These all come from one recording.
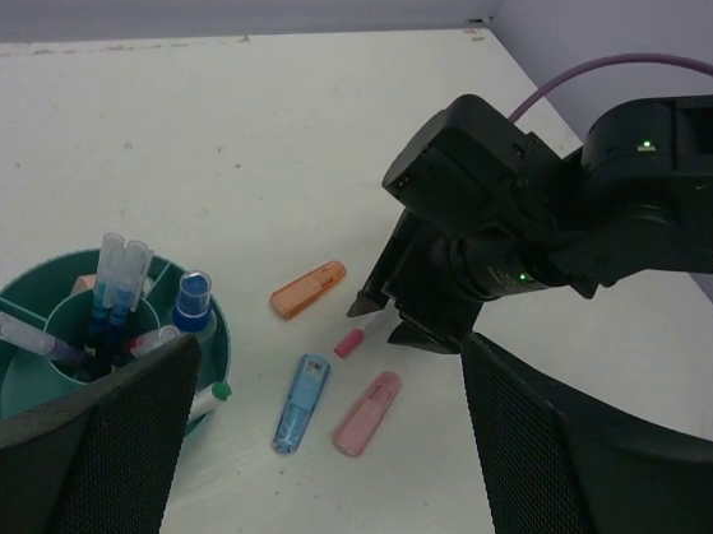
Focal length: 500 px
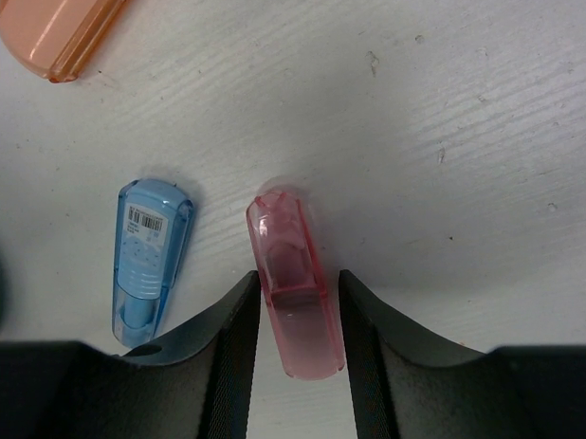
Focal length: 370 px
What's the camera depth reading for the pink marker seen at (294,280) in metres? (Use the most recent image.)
0.141 metres
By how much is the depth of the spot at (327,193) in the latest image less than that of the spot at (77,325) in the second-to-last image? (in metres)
0.158 metres
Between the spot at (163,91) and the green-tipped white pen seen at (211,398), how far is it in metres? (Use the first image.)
0.401 metres
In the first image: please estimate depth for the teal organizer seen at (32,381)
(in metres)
0.314 metres
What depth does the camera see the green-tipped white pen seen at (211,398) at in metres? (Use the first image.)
0.288 metres
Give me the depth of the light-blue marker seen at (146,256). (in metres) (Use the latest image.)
0.144 metres
